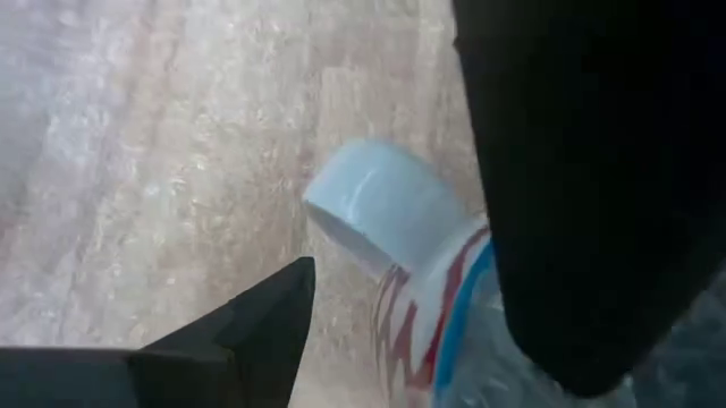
How far does the camera sit from the spot at x=65, y=324?
A) 140 millimetres B) 281 millimetres
A)
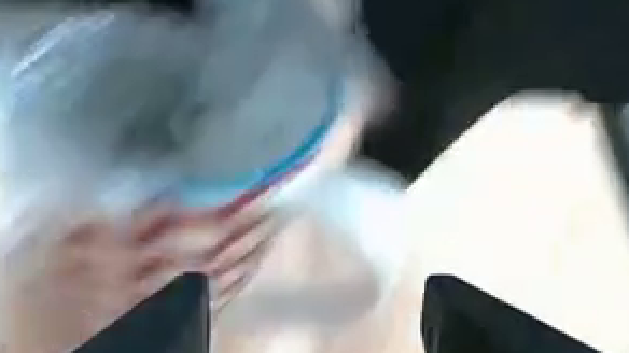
How far does the camera sit from the spot at x=490, y=233?
A) 708 millimetres B) 453 millimetres C) 289 millimetres D) 185 millimetres
C)
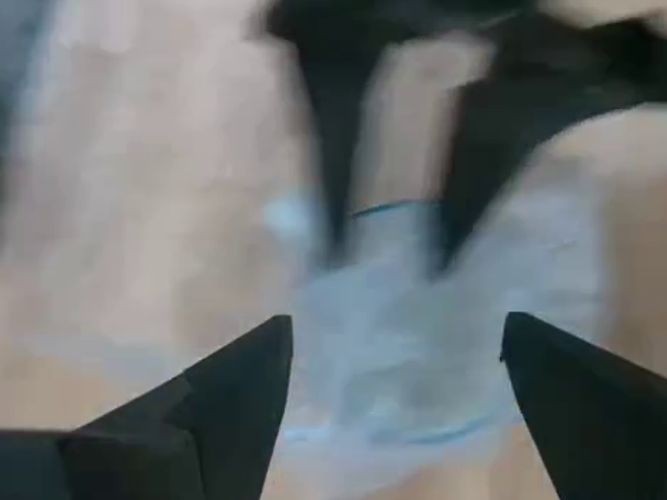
How far does the camera sit from the spot at x=431, y=441?
A) 1671 millimetres B) 263 millimetres C) 902 millimetres D) 487 millimetres
B)
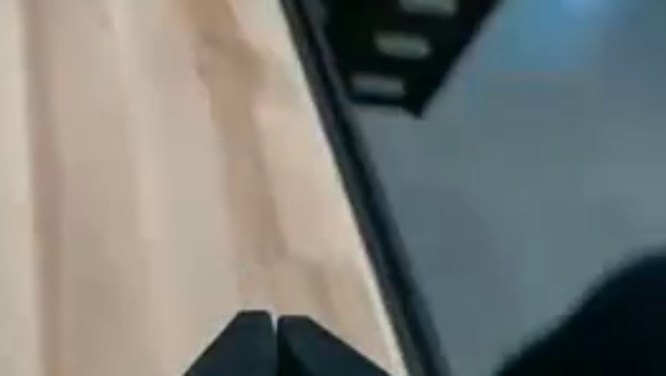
How far does the camera sit from the spot at x=171, y=153?
A) 84 millimetres B) 172 millimetres C) 41 millimetres D) 350 millimetres
D)
